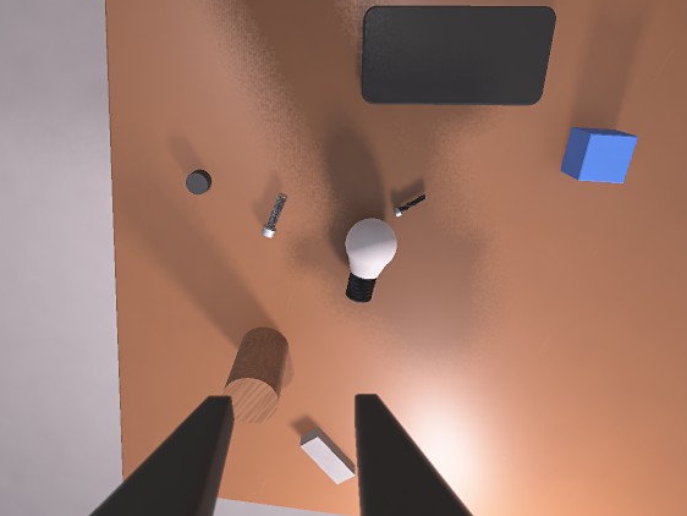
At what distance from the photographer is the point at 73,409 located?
1.368 m

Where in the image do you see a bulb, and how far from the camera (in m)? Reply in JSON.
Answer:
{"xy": [368, 256], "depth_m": 0.410}

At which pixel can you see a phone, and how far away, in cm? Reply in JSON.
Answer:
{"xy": [456, 54], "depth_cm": 38.2}

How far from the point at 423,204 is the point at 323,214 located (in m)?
0.093

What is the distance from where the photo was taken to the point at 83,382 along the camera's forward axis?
132.9cm

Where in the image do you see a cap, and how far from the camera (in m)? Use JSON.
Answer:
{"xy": [198, 182], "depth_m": 0.417}

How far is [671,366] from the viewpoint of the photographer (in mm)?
507

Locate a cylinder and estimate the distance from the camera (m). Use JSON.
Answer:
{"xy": [258, 374], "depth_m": 0.419}

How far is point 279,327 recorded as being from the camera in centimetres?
49.2

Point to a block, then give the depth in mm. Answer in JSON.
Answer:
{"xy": [598, 154], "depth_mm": 384}

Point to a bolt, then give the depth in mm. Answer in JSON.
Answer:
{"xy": [274, 217], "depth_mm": 435}

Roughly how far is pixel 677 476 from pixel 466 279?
1.269ft

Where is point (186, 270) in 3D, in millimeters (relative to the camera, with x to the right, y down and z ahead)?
(-156, 13, 467)

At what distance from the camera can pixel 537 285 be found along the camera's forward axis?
471 millimetres

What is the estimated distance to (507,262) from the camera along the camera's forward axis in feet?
1.513

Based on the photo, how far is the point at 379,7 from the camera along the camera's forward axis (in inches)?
14.57

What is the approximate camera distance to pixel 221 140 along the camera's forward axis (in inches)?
16.42

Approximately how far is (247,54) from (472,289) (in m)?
0.297

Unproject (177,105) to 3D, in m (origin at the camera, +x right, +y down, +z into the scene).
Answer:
(-0.141, -0.130, 0.406)
